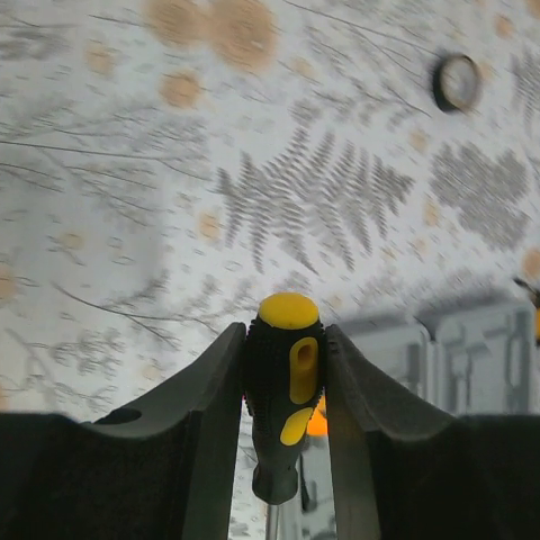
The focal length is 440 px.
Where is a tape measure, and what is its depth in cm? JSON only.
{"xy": [457, 75], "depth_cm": 33.7}
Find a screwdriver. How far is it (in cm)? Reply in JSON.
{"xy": [285, 348], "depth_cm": 12.6}
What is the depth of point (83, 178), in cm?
23.6
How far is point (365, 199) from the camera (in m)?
0.321
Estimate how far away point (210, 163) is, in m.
0.267
